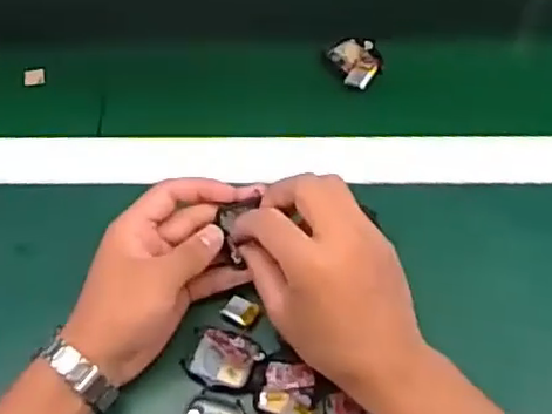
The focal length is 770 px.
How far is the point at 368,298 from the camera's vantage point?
426 millimetres

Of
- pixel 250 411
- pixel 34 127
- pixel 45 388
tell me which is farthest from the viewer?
pixel 34 127

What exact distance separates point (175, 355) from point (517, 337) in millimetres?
230

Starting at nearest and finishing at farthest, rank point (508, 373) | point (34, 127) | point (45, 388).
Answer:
point (45, 388), point (508, 373), point (34, 127)

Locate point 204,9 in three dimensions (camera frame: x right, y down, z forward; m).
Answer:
(-0.083, -0.228, 0.877)

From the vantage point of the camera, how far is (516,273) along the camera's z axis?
544 mm

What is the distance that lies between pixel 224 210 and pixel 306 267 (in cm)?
8.6

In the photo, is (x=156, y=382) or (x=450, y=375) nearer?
(x=450, y=375)

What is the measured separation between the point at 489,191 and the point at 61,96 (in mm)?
337

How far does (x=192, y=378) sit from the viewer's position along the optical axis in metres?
0.485

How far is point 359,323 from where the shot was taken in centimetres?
42.5

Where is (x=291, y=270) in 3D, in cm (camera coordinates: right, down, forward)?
(0.8, 3.5, 42.8)

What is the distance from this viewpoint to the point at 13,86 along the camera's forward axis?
61.9cm

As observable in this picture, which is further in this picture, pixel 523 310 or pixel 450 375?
pixel 523 310

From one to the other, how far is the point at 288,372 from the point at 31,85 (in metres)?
0.319

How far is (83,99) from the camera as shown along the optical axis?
0.604 meters

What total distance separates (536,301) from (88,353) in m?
0.300

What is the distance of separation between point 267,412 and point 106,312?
115mm

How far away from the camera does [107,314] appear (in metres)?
0.446

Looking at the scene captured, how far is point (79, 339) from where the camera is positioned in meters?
0.444

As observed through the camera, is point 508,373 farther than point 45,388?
Yes

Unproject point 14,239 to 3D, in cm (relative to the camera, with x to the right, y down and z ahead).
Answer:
(-19.0, 2.4, 55.0)

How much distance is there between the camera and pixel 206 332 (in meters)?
0.499
